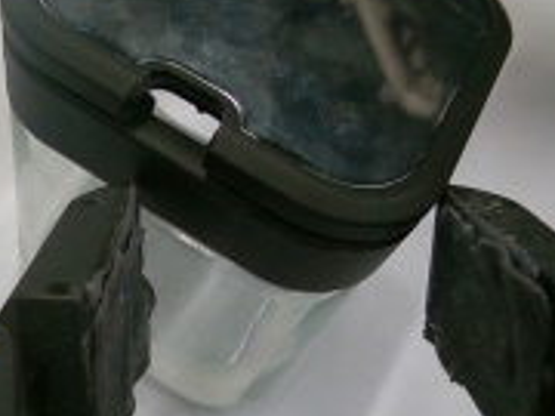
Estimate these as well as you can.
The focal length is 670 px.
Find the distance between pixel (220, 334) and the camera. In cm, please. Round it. 13
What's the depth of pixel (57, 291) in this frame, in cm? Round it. 7
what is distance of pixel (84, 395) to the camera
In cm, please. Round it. 7
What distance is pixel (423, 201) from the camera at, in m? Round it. 0.09
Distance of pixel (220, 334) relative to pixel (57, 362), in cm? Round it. 6
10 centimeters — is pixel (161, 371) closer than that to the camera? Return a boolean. false
